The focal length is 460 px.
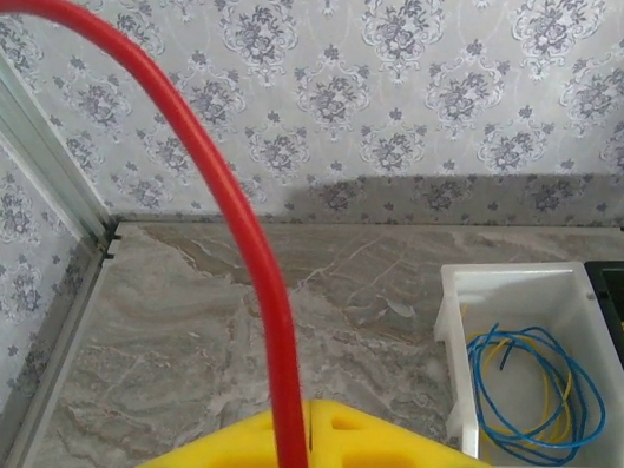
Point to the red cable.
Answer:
(258,251)

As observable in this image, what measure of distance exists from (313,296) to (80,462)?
269 millimetres

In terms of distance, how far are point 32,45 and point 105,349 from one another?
298 millimetres

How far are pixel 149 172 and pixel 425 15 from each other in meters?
0.33

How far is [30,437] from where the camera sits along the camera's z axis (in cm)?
43.1

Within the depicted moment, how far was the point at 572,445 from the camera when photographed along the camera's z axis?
0.32m

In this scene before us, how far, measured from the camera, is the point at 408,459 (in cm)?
6.8

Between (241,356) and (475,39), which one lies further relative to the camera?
(241,356)

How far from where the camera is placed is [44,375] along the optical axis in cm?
47.5

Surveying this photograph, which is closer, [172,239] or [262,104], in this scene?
[262,104]

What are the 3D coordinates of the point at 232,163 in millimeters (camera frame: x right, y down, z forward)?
(-86, -77, 507)

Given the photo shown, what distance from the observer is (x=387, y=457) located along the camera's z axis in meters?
0.07

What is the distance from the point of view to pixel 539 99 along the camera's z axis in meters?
0.41

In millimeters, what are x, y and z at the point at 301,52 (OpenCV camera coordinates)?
(-9, -154, 398)

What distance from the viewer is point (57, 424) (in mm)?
428

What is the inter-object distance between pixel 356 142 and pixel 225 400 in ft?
0.93

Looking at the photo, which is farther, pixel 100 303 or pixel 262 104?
pixel 100 303

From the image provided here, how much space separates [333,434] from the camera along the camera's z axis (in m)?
0.07
